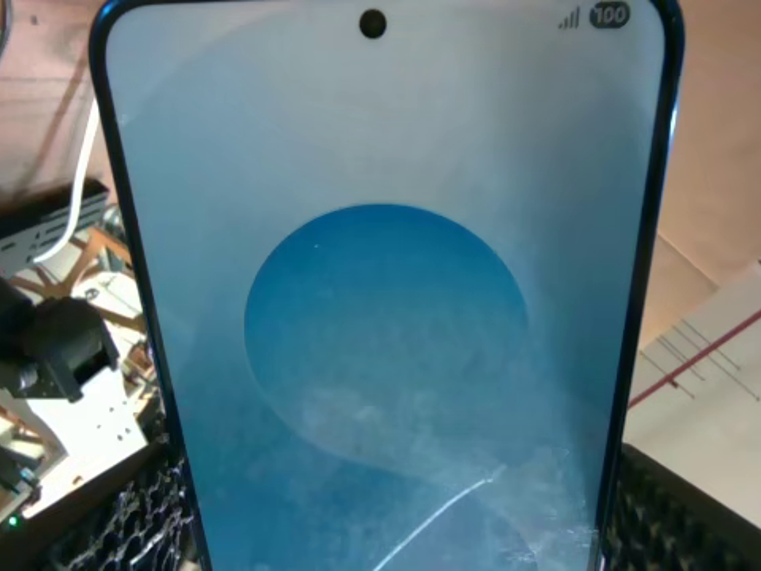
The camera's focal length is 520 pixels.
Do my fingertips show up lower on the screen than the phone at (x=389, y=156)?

yes

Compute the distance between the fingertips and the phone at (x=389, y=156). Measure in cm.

5.7 centimetres

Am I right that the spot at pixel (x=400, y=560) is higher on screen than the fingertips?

no

